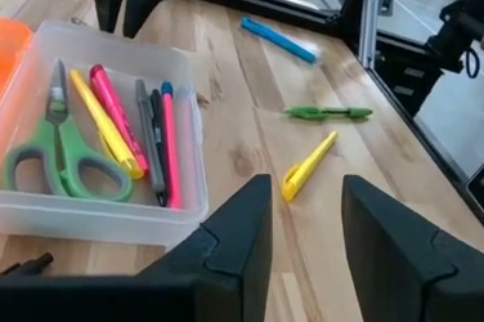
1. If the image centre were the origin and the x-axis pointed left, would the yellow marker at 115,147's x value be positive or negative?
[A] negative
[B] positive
[B]
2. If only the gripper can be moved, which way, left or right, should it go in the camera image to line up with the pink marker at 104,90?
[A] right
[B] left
[B]
